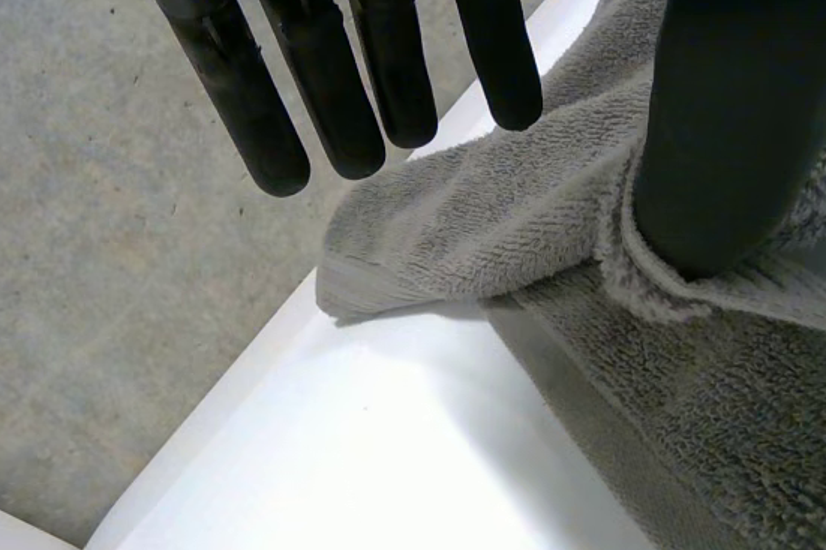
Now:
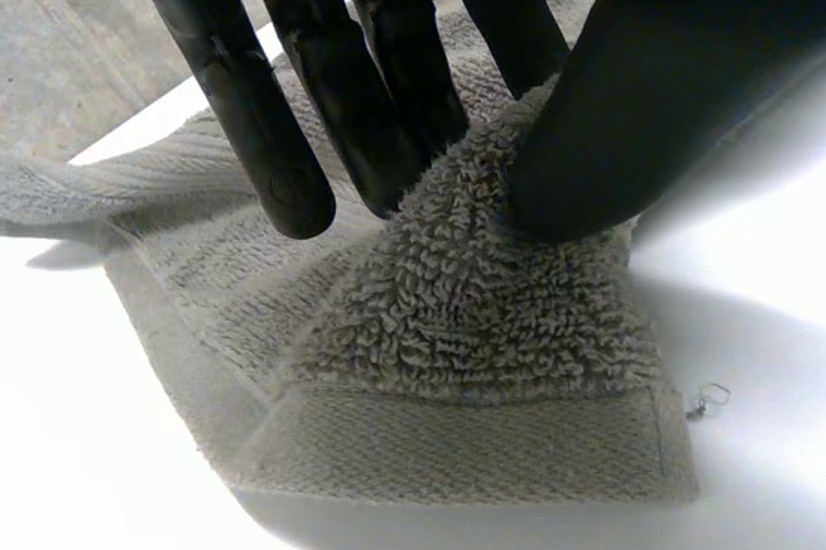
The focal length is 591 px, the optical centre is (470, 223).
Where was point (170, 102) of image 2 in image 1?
[452, 122]
